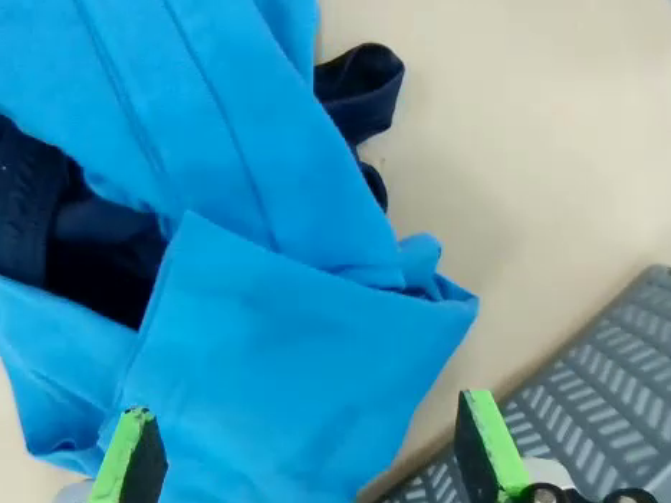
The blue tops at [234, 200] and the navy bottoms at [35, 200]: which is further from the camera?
The navy bottoms.
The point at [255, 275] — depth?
149 mm.
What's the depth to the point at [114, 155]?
138 mm.
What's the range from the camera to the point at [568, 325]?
272 mm.
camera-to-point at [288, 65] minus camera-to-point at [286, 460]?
-46 mm.
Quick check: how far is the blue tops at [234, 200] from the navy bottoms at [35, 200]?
119 mm.
